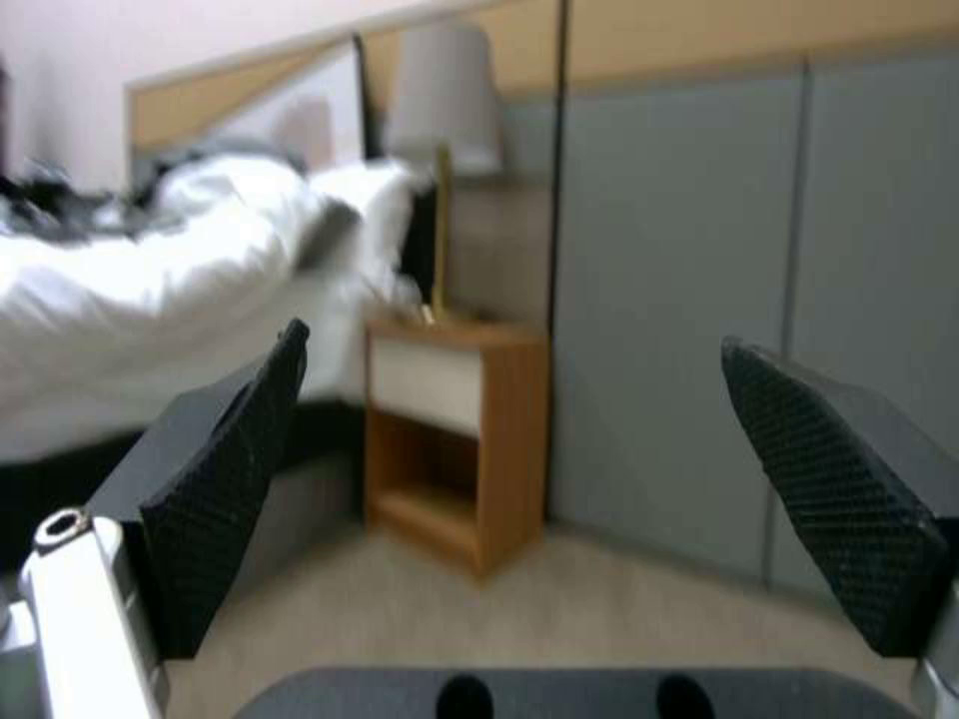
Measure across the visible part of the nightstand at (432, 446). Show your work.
Real span ≈ 48.7 cm
Opposite edges: (366, 445), (545, 450)
Apparent span = √((545 - 366)² + (450 - 445)²) = 179 px
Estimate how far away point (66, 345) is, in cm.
69.5
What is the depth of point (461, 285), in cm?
150.1
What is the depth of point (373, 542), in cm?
123.8
